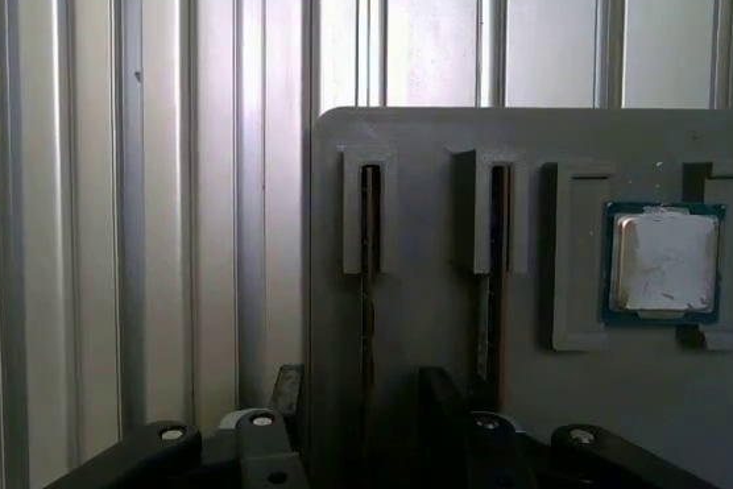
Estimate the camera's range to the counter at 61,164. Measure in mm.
The camera is separated from the counter at 61,164 by 169 mm.

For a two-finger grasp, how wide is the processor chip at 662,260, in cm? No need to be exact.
The processor chip at 662,260 measures 3 cm across.

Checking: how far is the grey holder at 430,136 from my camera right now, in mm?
In camera coordinates, the grey holder at 430,136 has a depth of 160 mm.

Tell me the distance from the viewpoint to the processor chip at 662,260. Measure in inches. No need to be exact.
The estimated depth of the processor chip at 662,260 from the camera is 6 in.

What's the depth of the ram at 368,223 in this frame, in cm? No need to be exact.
From the viewpoint of this photo, the ram at 368,223 is 14 cm away.

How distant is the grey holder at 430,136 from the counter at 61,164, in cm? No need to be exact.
The distance of the counter at 61,164 from the grey holder at 430,136 is about 12 cm.

